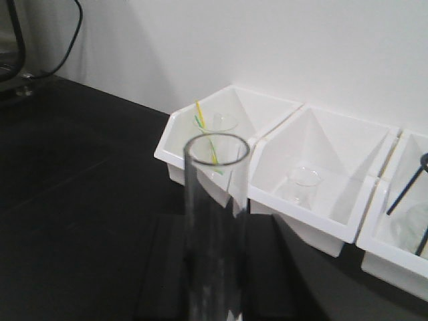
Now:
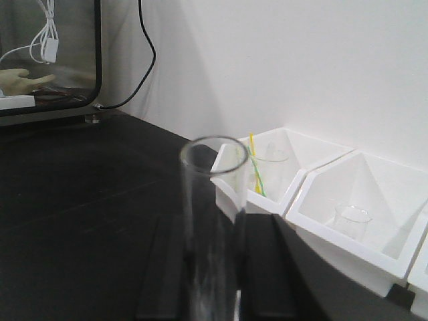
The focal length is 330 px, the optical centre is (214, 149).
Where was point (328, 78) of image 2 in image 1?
[272, 30]
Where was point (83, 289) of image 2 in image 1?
[35, 303]
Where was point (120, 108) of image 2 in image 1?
[54, 74]
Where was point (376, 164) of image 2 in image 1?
[326, 118]
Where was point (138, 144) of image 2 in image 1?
[79, 115]
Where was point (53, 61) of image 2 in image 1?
out of view
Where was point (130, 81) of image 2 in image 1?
[60, 40]
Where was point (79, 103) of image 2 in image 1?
[4, 76]
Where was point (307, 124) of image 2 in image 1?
[255, 81]
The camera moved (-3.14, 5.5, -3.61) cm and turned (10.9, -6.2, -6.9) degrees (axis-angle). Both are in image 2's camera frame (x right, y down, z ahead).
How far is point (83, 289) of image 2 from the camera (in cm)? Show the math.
In image 1: (35, 303)
Lens distortion: small
Without the rotation = (35, 303) rotated by (-10.9, 6.2, 6.9) degrees = (41, 353)
Disparity in y = 353 - 289 = 64 px
Pixels from centre = 353 - 149 = 204 px
Depth = (focal length * move down - pixels from centre * move ahead) / disparity = (330 * 5.5 - 204 * (-3.61)) / 64 = (1815 - (-736.44)) / 64 = 2551.44 / 64 = 39.9 cm
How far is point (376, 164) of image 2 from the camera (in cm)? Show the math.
In image 1: (326, 118)
Lens distortion: small
Without the rotation = (326, 118) rotated by (-10.9, 6.2, 6.9) degrees = (367, 198)
Disparity in y = 198 - 164 = 34 px
Pixels from centre = 198 - 149 = 49 px
Depth = (focal length * move down - pixels from centre * move ahead) / disparity = (330 * 5.5 - 49 * (-3.61)) / 34 = (1815 - (-176.89)) / 34 = 1991.89 / 34 = 58.6 cm
